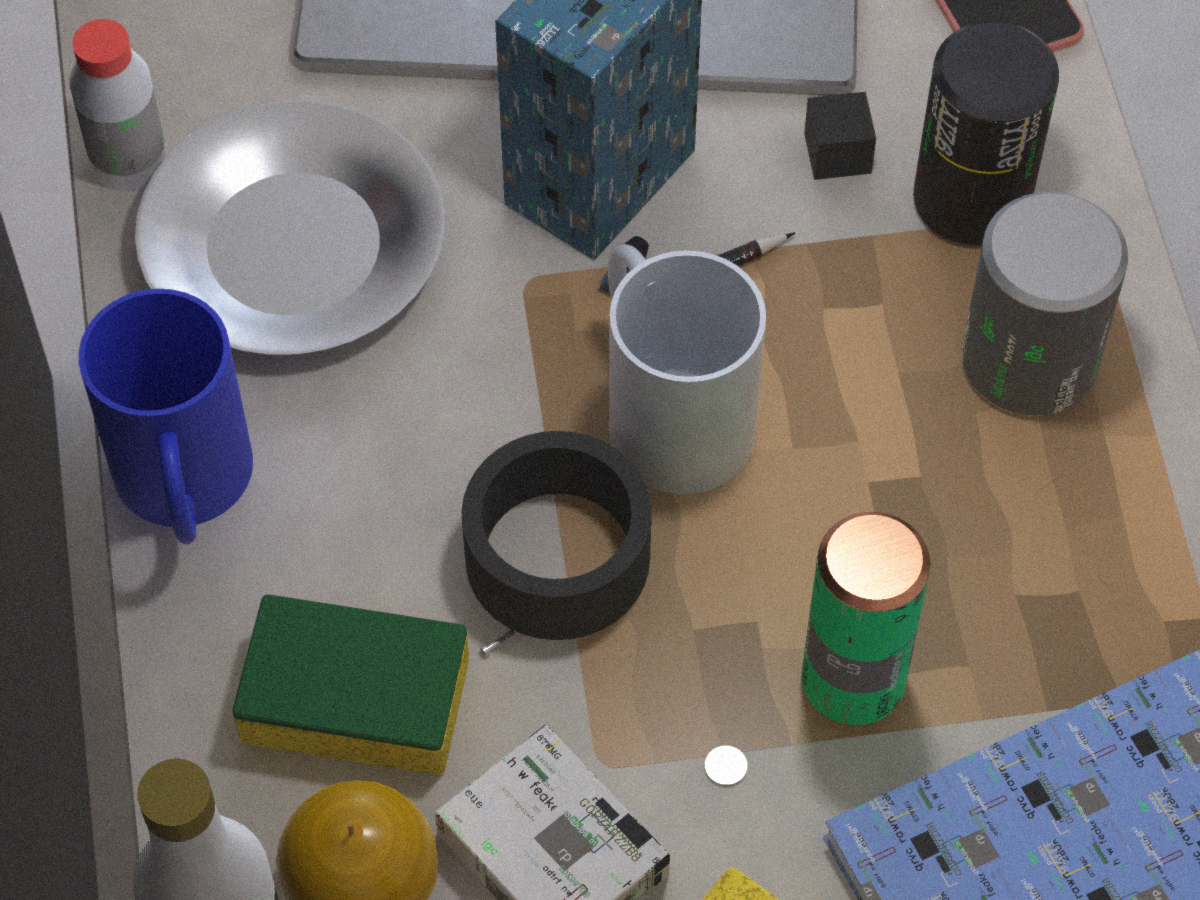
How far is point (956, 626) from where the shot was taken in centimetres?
147.6

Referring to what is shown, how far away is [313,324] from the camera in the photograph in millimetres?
1559

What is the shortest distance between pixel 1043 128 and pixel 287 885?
561mm

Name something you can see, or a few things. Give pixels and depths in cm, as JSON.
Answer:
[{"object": "coin", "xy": [726, 765], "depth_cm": 143.5}, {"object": "mug", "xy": [160, 371], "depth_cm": 150.7}]

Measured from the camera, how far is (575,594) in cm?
143.2

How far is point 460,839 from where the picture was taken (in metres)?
1.387

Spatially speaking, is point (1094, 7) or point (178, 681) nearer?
point (178, 681)

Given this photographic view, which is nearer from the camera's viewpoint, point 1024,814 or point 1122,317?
point 1024,814

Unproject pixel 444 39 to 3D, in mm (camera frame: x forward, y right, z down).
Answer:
(1655, -90, -236)

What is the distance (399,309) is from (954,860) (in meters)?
0.422

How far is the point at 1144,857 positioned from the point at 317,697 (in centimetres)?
41.1

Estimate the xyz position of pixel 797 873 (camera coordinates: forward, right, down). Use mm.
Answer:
(1408, 97, 208)

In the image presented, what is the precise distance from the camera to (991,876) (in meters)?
1.386

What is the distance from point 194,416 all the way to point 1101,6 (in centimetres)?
155.1

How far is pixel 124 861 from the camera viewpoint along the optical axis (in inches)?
91.00

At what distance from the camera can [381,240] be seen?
1.593 m

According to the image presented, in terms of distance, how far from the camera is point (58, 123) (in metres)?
2.684

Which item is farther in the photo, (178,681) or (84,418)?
(84,418)
